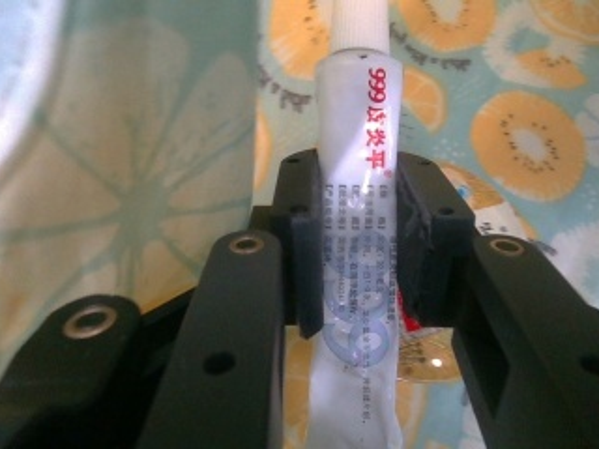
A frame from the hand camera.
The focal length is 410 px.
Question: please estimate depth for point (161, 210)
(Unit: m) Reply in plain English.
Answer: Roughly 0.148 m from the viewpoint.

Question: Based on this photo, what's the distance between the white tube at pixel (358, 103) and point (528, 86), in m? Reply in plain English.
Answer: approx 0.114 m

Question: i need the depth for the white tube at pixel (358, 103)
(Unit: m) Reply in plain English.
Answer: Roughly 0.095 m.

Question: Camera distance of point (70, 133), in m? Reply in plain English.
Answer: Depth: 0.153 m.

